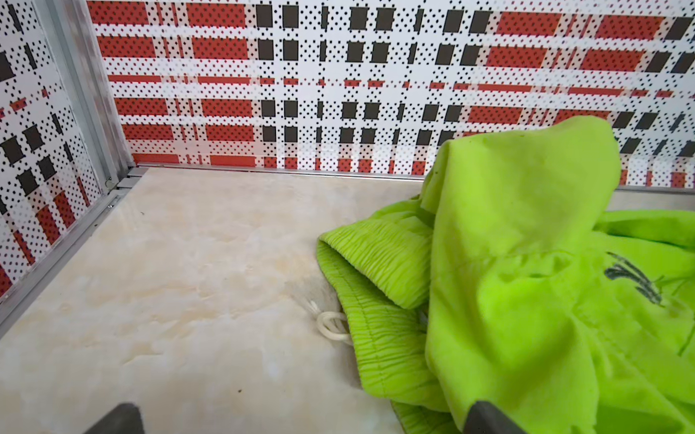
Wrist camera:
Give an estimate of the distance between the white drawstring at (330, 323) and the spot at (49, 99). I need it in inches. No need to be exact.
From the white drawstring at (330, 323) to the spot at (49, 99) it is 16 inches.
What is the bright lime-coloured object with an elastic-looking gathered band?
It is a crumpled piece of clothing that looks like a pair of shorts.
How far back from the lens is the spot at (12, 381)? I need it in inches. No need to be exact.
The range from the camera to the spot at (12, 381) is 8 inches.
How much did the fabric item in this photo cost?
Can't tell from the photo.
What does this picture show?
A crumpled lime-green garment lies on a glossy cream marble-look surface, bordered by perforated panels with a red, black and white plaid pattern.
